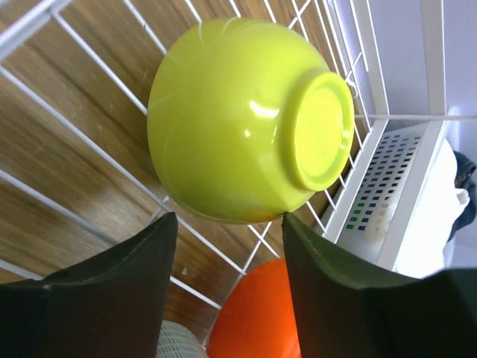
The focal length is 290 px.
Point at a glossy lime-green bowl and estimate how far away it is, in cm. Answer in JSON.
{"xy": [250, 112], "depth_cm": 11.2}
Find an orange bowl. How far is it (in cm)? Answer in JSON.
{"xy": [256, 326], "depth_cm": 17.0}
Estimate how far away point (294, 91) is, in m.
0.115
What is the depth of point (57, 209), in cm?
15.0
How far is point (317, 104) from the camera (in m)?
0.122
